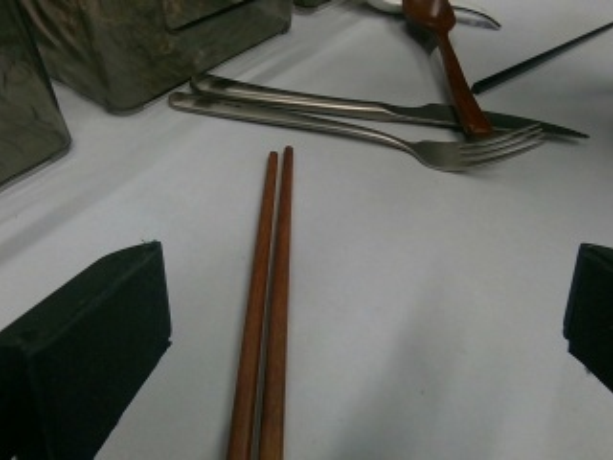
1. Checking: how far is the brown chopsticks near (278, 307) from my camera right now (centimetres)? Round it. Use a full sentence.
Seen from the camera, the brown chopsticks near (278, 307) lies at a depth of 15 cm.
2. How far does pixel (288, 238) sit from the brown chopsticks near (278, 307) (centimetres)? Round it. Use a full sentence.
The direct distance between the brown chopsticks near (278, 307) and pixel (288, 238) works out to 3 cm.
3. depth from camera for pixel (374, 434)
Use centimetres. Round it. Use a full sentence.
Pixel (374, 434) appears at a camera distance of 13 cm.
